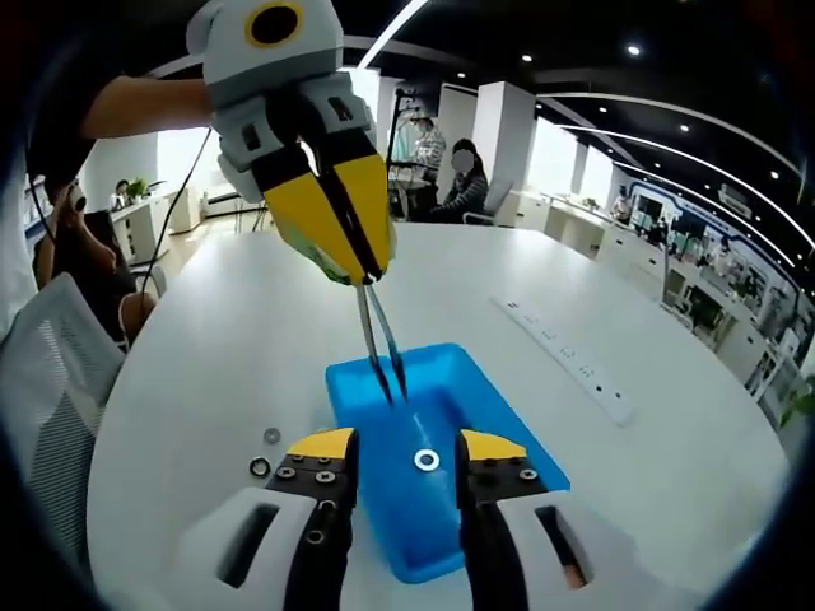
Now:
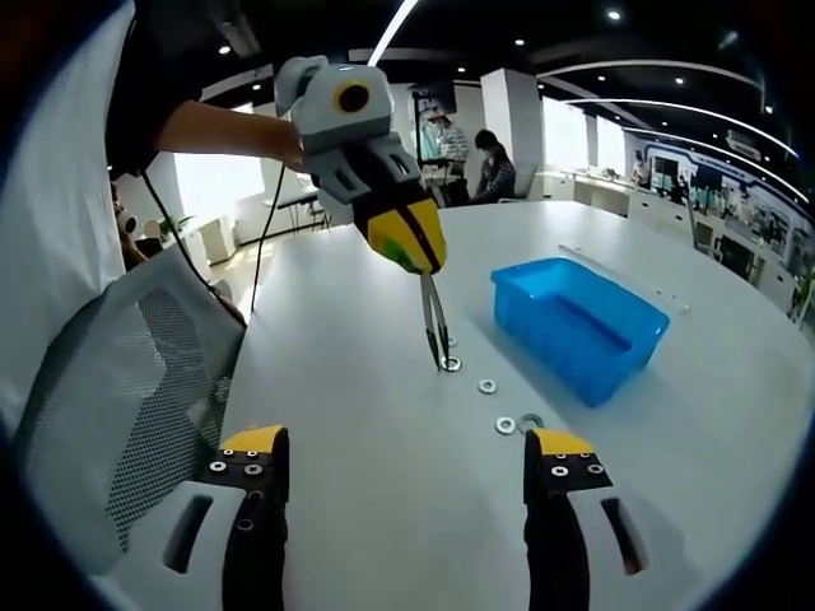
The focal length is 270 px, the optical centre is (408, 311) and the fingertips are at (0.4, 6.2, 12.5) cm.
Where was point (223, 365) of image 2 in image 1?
[105, 390]
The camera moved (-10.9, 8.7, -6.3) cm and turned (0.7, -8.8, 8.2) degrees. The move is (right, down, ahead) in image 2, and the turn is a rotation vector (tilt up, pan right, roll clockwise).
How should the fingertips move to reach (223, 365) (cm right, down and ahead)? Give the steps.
Same point in image 1: (105, 390)
Lens distortion: too large to triangulate
Estimated depth ≈ 25.9 cm
Right of the camera ≈ -21.8 cm
Down from the camera ≈ 6.4 cm
Offset = (right, down, depth) − fingertips = (-21.8, 6.4, 25.9) − (0.4, 6.2, 12.5) = (-22.2, 0.2, 13.4) cm
Would closing now pinch that exact spot? no
